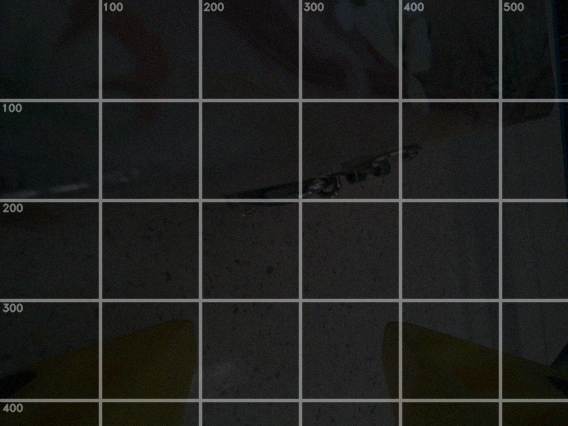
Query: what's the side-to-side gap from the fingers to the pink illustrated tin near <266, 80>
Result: left: 0.4 cm
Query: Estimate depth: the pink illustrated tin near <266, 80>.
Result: 5.1 cm
